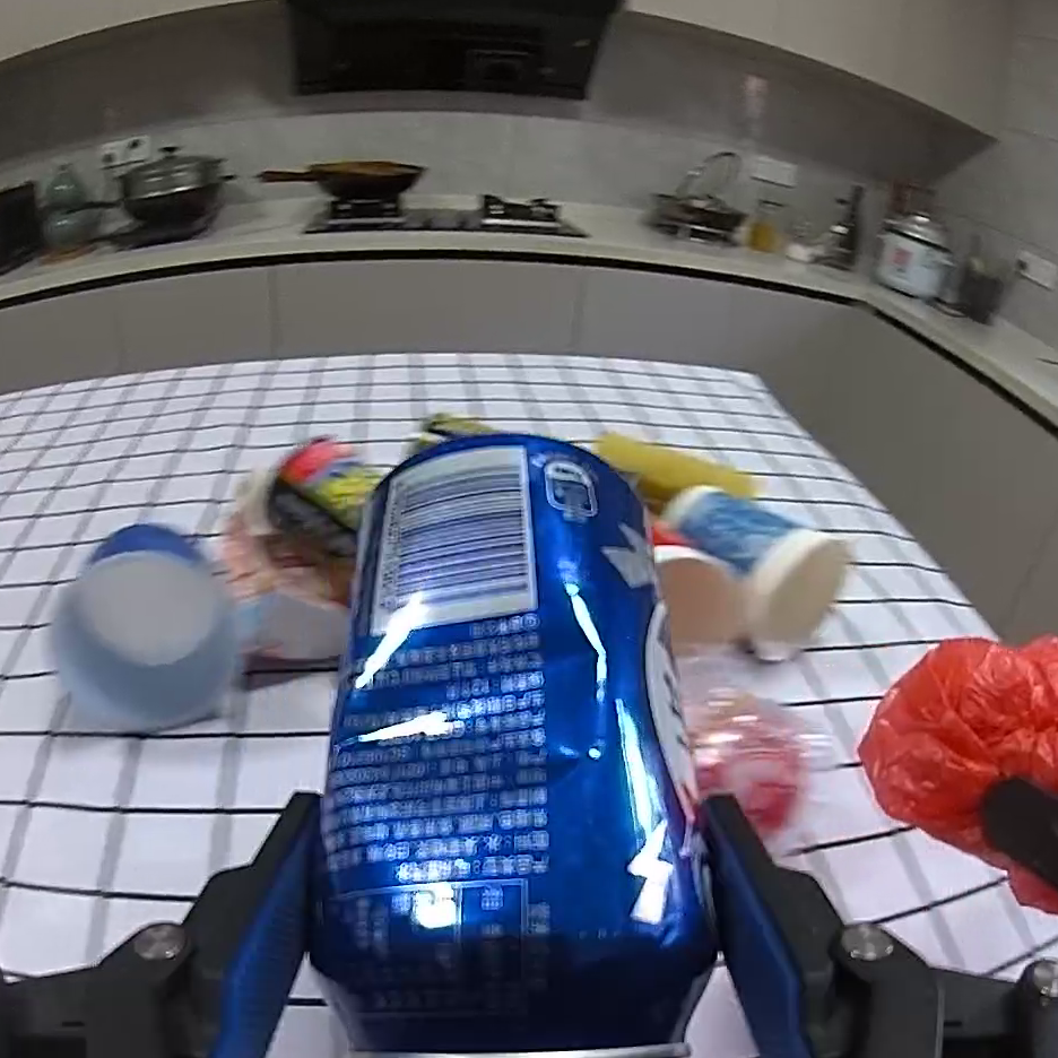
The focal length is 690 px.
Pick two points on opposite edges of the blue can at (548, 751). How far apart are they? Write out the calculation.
True size ≈ 5.2 cm
Opposite edges: (330, 751), (688, 751)
Apparent size = 688 - 330 = 358 px
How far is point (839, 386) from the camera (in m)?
1.799
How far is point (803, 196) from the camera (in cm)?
184.8
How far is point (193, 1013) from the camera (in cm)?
6.4
